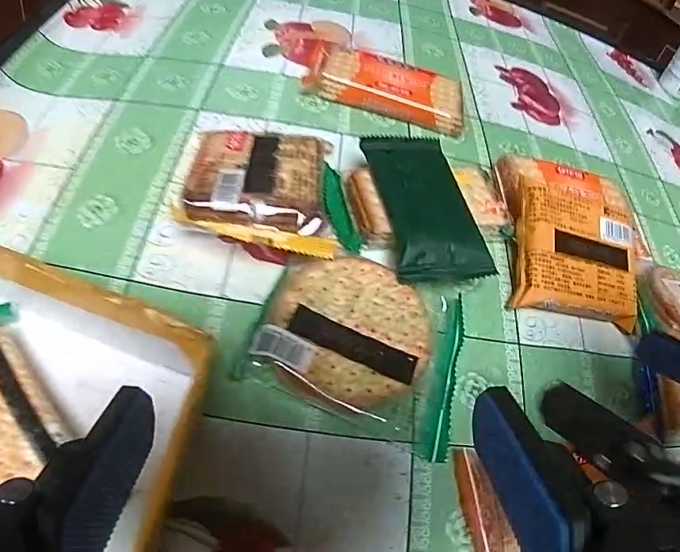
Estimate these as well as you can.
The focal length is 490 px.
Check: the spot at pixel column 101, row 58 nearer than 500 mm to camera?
Yes.
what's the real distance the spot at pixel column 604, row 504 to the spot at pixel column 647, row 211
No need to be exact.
358 mm.
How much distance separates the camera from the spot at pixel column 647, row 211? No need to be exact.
346 mm.
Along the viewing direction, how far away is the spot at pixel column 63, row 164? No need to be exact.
246 mm.
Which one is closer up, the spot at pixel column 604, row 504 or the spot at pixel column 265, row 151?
The spot at pixel column 604, row 504.
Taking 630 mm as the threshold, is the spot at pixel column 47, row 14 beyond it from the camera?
No.
